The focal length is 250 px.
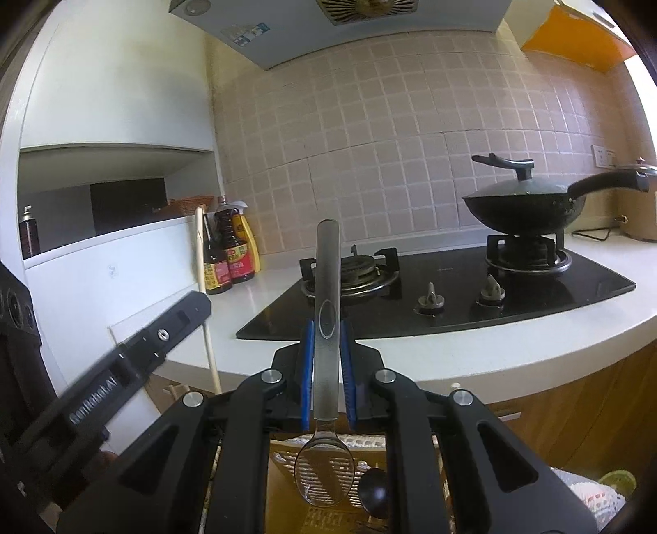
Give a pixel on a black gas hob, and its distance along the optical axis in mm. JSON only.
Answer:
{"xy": [451, 287], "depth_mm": 406}

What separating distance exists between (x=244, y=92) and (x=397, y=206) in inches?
28.43

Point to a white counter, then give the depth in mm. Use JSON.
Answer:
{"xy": [451, 353], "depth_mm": 247}

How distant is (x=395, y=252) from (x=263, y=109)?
0.702 metres

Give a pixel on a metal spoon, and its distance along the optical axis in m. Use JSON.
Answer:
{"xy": [326, 311], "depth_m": 0.117}

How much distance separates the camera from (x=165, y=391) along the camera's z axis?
402mm

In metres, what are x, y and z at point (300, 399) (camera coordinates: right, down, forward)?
(-0.009, 0.042, 0.073)

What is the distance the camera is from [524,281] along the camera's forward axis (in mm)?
345

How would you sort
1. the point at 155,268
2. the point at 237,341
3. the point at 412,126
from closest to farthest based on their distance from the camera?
1. the point at 237,341
2. the point at 155,268
3. the point at 412,126

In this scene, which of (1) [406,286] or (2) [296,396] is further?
(1) [406,286]

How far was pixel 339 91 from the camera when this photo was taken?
26.95 inches

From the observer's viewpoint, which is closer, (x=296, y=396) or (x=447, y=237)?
(x=296, y=396)

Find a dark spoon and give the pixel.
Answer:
[373,493]

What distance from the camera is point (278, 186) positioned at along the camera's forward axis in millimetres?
836

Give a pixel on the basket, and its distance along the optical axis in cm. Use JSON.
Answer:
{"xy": [287, 464], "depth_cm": 14.6}

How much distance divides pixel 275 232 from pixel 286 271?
16.5 cm

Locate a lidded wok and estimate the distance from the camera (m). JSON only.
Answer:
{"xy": [525, 205], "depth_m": 0.321}

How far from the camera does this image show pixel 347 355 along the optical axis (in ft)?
0.308

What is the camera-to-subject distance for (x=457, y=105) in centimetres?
59.4

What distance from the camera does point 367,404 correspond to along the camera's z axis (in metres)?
0.070

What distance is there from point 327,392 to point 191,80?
1101 mm

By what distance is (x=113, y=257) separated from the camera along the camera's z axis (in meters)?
0.453

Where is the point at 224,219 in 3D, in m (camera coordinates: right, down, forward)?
(-0.330, -0.156, 0.757)
